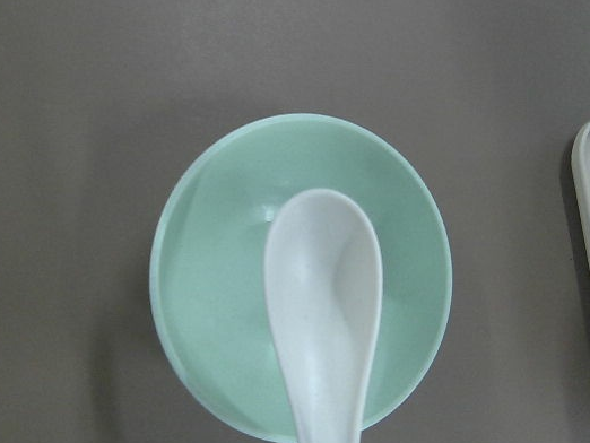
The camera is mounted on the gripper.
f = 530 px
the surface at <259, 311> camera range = 25.0 centimetres
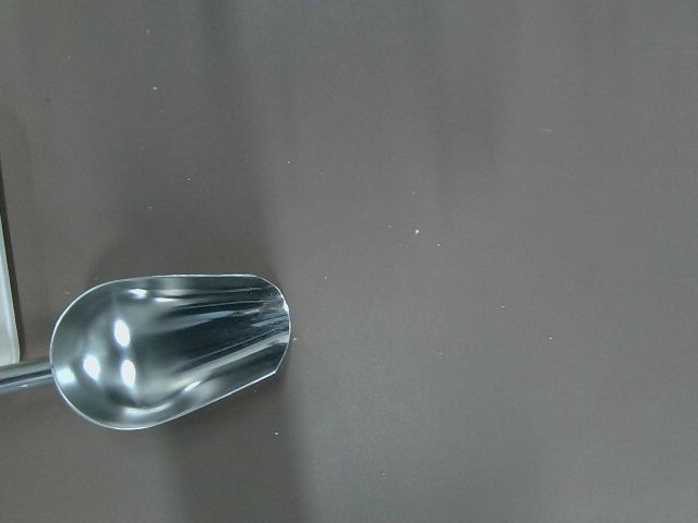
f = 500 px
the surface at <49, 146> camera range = 34.5 centimetres
